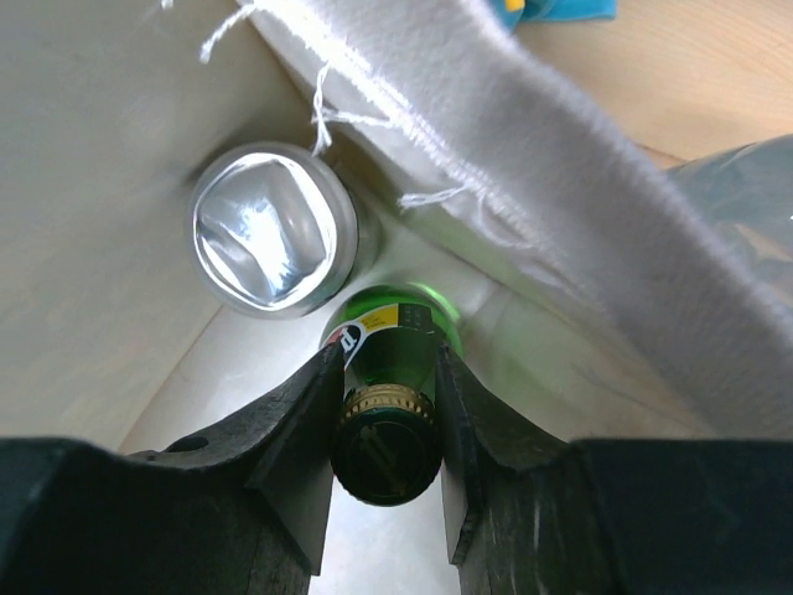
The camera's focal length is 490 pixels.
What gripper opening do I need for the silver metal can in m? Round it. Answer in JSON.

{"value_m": 0.05}

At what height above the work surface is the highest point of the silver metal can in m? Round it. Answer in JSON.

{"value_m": 0.15}

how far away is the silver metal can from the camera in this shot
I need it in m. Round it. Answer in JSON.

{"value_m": 0.15}

